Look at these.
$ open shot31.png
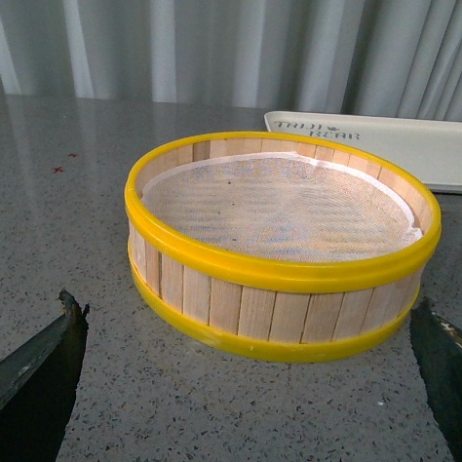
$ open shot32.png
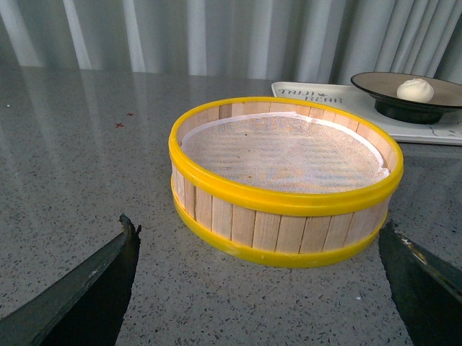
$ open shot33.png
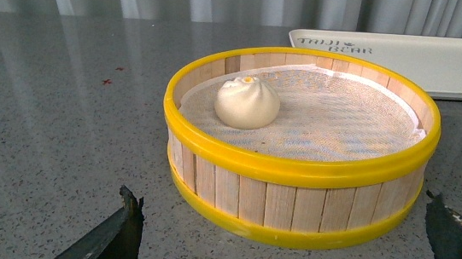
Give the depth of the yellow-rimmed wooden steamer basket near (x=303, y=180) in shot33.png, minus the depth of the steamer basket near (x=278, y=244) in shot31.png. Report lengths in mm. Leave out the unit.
-86
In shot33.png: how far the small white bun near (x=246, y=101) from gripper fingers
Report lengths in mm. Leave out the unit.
194
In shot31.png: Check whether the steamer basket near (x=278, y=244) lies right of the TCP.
yes
